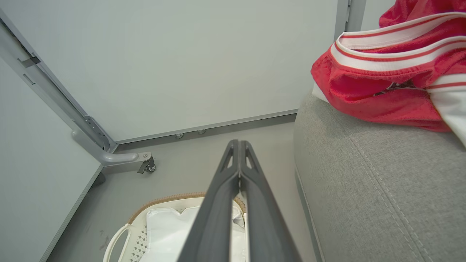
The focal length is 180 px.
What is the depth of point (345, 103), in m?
0.221
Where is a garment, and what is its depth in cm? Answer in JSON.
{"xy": [376, 71], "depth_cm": 18.2}
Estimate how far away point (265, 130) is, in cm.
78.5
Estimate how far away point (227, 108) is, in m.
0.724
